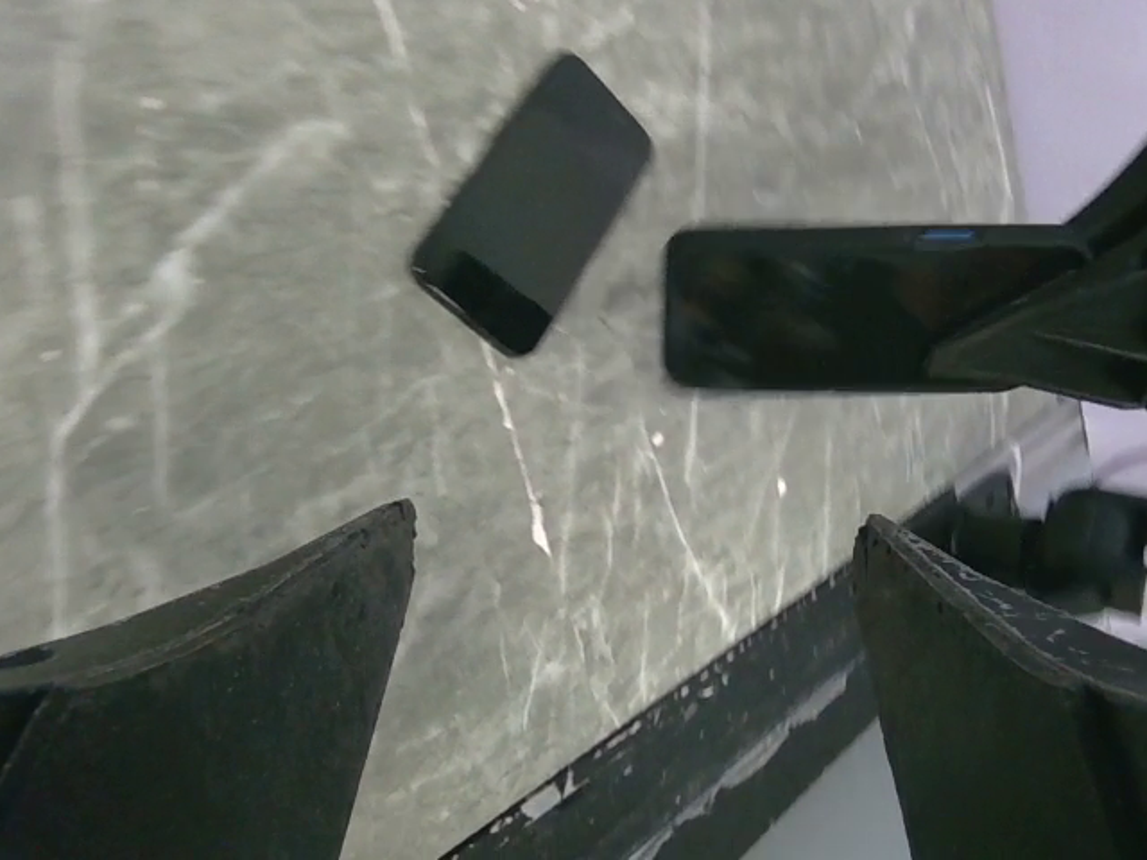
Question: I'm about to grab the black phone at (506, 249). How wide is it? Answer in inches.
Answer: Around 2.7 inches across.

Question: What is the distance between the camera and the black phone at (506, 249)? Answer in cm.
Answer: 35.7 centimetres.

